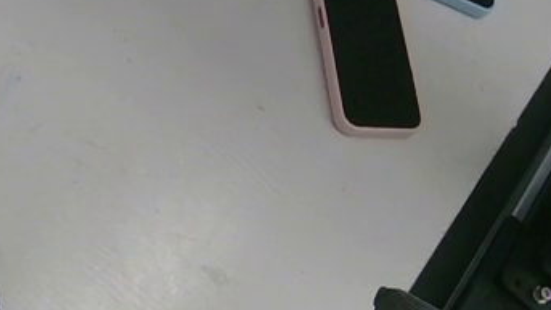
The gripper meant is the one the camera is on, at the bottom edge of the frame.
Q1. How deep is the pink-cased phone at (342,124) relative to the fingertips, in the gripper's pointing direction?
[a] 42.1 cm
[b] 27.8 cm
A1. [b] 27.8 cm

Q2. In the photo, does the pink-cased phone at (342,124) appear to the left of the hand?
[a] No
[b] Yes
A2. [a] No

